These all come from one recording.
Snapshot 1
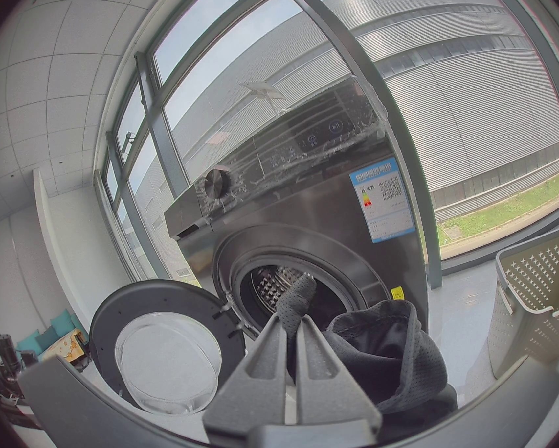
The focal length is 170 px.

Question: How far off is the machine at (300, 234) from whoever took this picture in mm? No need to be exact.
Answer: 291

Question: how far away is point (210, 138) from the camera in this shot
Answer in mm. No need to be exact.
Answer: 1157

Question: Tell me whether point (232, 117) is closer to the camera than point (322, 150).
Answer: no

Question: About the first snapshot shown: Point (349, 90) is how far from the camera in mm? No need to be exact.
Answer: 182

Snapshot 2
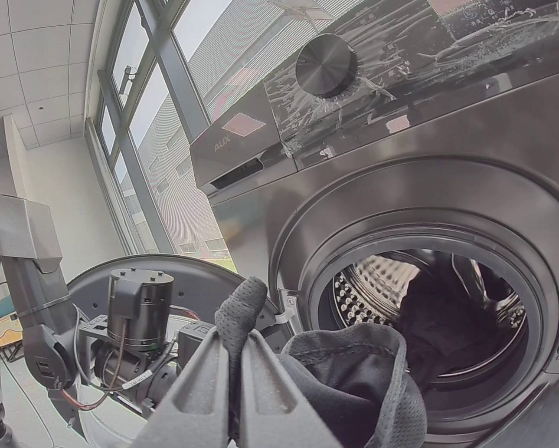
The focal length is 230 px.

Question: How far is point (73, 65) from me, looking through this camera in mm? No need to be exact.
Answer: 1549

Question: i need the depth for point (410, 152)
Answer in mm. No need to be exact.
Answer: 181

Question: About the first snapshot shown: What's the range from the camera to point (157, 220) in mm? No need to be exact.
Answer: 1883

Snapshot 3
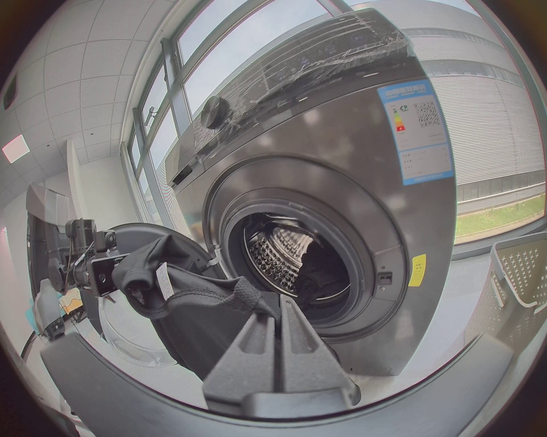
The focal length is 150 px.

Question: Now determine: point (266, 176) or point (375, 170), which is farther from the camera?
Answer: point (266, 176)

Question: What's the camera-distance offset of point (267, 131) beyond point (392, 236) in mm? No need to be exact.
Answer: 29

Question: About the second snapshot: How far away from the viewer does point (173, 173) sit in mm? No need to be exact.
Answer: 1827

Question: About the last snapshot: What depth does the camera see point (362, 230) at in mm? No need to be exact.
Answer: 180

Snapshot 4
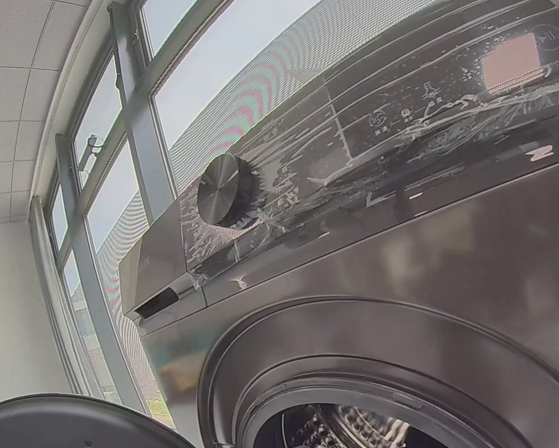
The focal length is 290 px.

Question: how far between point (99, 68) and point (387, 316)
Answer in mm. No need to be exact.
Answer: 2802

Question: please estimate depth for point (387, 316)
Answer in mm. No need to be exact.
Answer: 176

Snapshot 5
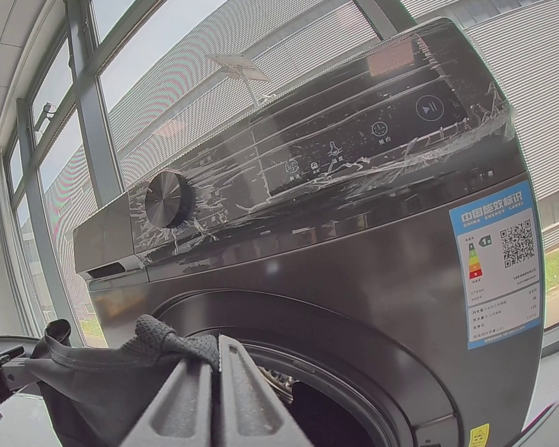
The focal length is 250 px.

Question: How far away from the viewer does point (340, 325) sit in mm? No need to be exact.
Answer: 207

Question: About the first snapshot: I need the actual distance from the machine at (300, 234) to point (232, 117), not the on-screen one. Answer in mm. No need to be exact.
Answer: 1104

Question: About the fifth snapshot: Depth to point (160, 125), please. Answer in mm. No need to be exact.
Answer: 1093

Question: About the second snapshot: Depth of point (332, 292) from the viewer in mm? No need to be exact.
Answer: 393

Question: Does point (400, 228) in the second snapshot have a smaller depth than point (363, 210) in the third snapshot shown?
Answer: no

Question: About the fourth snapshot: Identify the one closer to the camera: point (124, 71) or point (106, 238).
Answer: point (124, 71)

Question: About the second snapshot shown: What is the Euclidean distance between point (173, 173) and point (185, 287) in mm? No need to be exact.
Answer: 1820

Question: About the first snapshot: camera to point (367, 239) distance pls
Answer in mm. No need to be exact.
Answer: 238

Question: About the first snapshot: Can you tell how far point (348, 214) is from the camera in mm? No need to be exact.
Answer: 238

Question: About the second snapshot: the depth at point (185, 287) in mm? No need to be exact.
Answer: 292

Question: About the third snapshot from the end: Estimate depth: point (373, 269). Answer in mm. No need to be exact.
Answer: 188

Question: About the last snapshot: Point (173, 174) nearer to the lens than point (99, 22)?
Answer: yes

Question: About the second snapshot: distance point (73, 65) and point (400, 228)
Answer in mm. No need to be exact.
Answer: 3372

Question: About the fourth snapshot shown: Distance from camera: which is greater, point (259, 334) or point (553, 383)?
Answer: point (259, 334)

